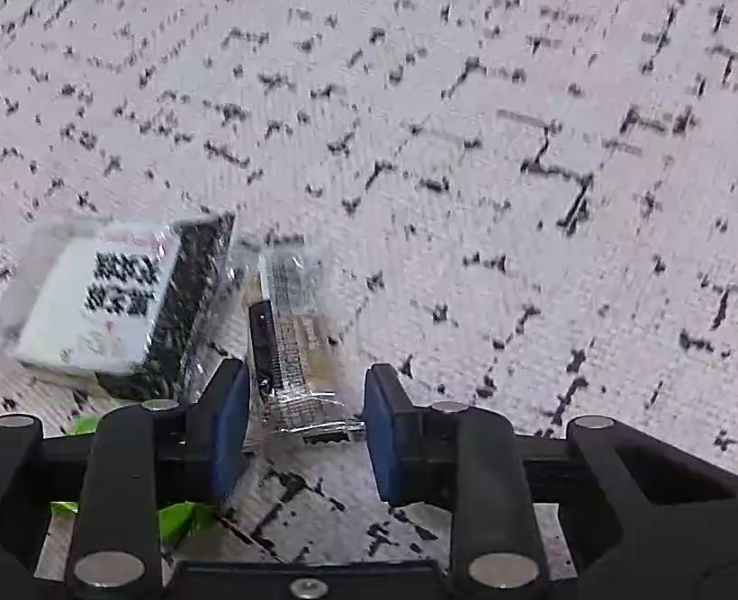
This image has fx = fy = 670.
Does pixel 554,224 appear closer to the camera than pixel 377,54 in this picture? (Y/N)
Y
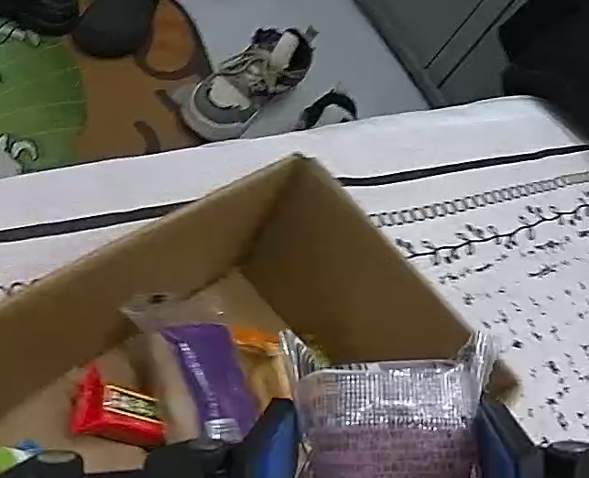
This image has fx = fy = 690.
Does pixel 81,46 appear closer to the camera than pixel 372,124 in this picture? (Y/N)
N
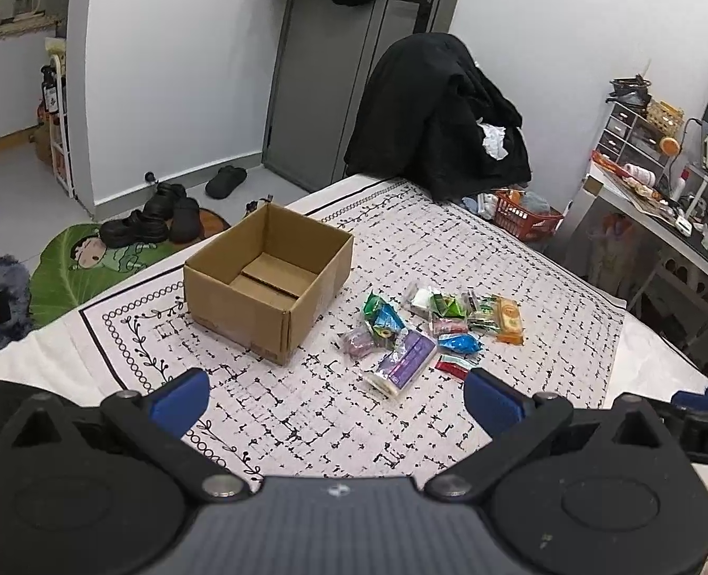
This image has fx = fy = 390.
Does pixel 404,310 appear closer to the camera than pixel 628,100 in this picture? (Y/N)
Y
